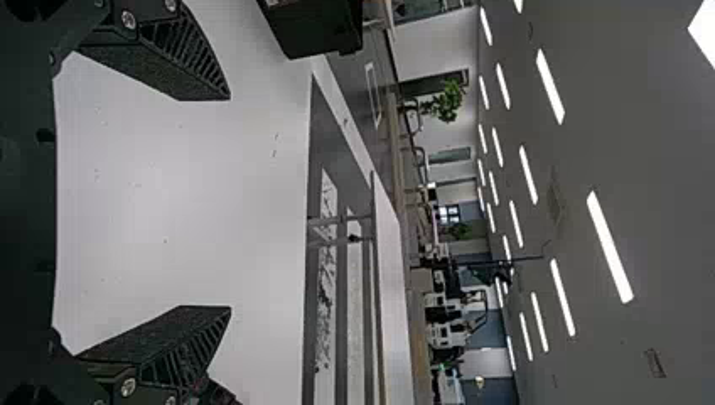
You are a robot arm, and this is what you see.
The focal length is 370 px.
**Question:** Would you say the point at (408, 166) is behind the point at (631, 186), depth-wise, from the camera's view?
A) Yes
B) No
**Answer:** A) Yes

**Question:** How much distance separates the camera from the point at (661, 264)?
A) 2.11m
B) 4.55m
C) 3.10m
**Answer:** C) 3.10m

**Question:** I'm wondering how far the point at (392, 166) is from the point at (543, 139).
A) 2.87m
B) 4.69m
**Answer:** A) 2.87m

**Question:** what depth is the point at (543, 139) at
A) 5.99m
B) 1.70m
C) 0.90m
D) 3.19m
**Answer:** A) 5.99m

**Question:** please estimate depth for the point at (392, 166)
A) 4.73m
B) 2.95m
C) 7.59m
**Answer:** C) 7.59m

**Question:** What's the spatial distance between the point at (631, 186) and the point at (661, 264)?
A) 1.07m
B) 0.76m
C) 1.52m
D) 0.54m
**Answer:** B) 0.76m

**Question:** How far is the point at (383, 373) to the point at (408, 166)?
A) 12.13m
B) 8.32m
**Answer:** B) 8.32m

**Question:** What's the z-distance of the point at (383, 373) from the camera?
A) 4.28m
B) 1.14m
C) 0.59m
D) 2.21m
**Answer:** B) 1.14m

